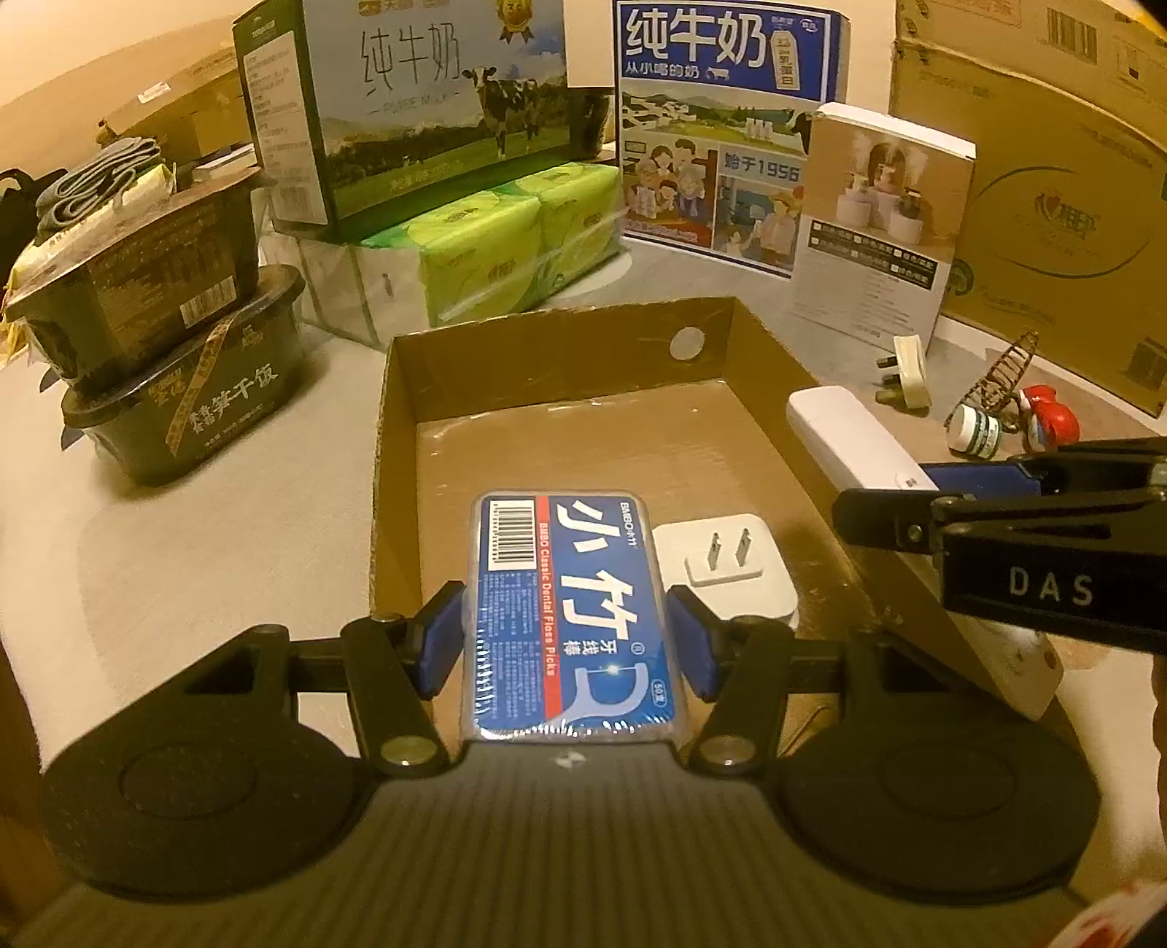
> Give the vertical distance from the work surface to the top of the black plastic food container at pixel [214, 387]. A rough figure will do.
approximately 82 millimetres
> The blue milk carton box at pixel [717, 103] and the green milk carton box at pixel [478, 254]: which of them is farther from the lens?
the blue milk carton box
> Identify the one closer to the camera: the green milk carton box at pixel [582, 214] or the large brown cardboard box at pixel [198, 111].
the green milk carton box
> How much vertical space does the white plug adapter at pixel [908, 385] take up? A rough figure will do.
approximately 41 millimetres
